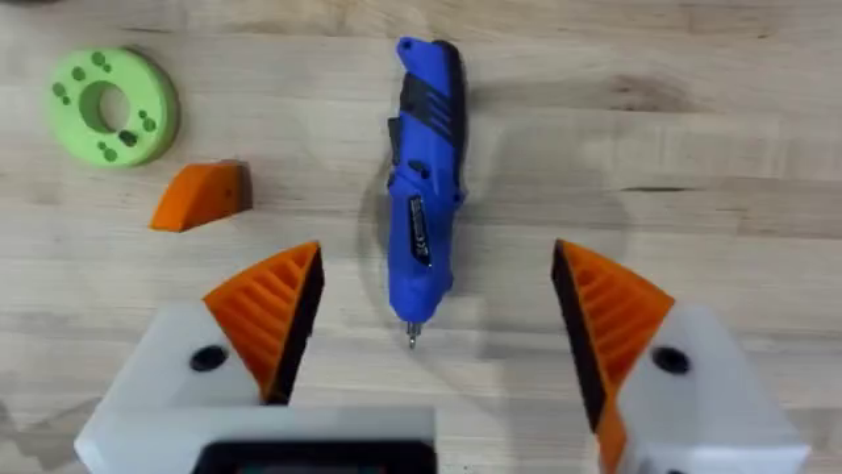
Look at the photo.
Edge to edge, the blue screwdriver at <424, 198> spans 0.053m.
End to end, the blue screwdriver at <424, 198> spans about 0.199m.
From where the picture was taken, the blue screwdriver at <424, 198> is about 0.335m away.
